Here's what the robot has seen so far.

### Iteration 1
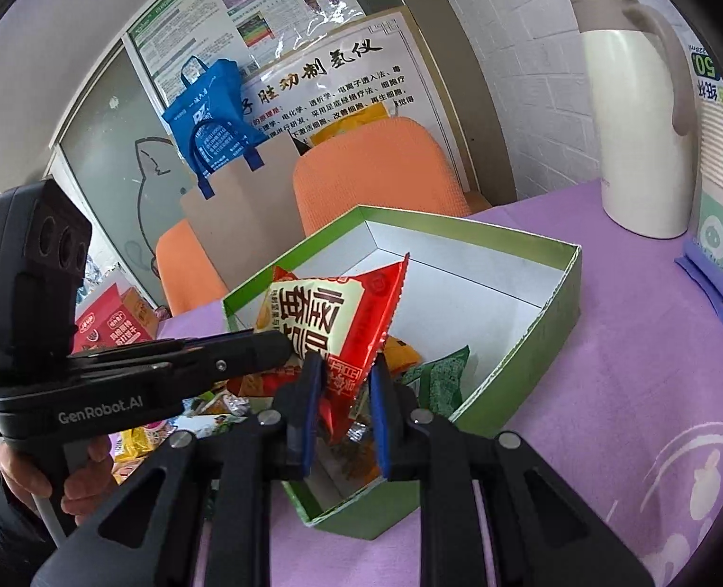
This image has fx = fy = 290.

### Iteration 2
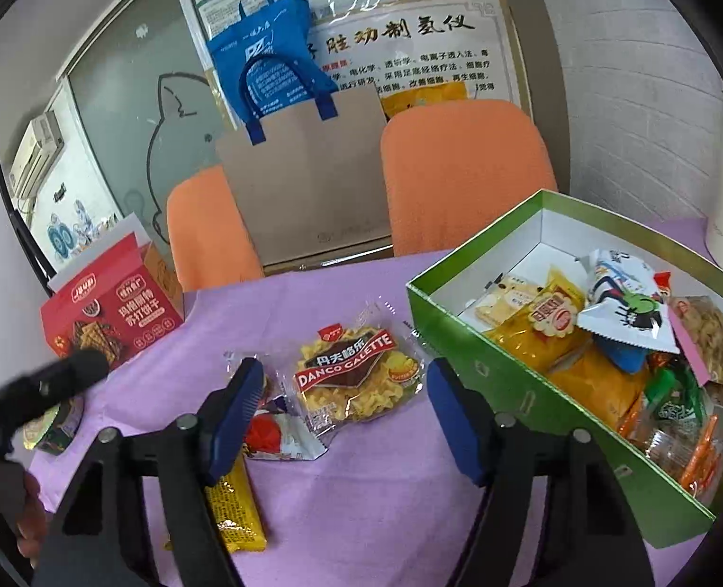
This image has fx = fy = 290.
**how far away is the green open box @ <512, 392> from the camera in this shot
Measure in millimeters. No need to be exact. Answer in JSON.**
{"result_mm": 144}

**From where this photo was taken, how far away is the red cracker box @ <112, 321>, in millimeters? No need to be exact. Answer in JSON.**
{"result_mm": 296}

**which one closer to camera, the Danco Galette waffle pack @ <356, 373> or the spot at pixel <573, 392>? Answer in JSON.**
{"result": "spot at pixel <573, 392>"}

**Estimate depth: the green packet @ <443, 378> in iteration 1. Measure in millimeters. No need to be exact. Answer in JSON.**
{"result_mm": 170}

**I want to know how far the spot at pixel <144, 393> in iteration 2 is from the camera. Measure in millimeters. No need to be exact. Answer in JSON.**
{"result_mm": 268}

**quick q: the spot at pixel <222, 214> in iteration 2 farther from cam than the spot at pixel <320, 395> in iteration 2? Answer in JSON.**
{"result": true}

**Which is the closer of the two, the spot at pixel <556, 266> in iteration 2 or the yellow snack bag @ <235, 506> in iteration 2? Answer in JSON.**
{"result": "yellow snack bag @ <235, 506> in iteration 2"}

